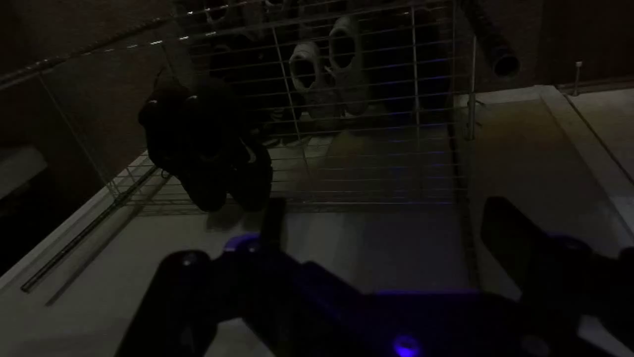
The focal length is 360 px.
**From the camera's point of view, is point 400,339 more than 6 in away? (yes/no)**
no

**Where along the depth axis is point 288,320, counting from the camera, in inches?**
4 in

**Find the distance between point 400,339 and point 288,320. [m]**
0.04 m

